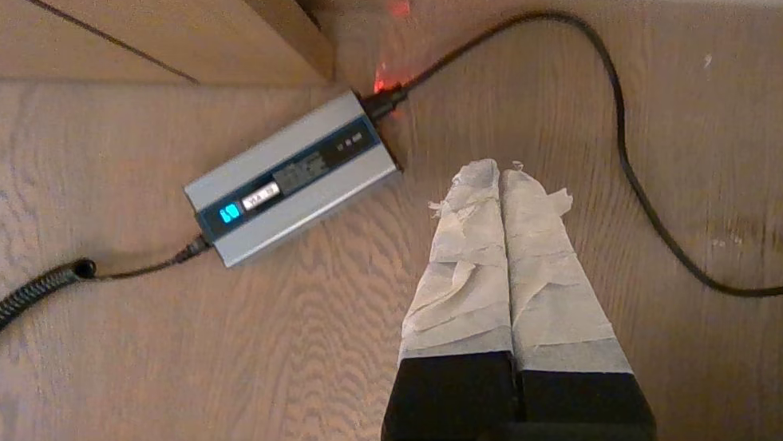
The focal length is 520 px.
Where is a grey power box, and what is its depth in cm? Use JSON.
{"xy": [286, 182], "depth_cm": 58.7}
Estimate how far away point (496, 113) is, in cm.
63.5
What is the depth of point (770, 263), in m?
0.618
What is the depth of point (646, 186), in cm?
62.7
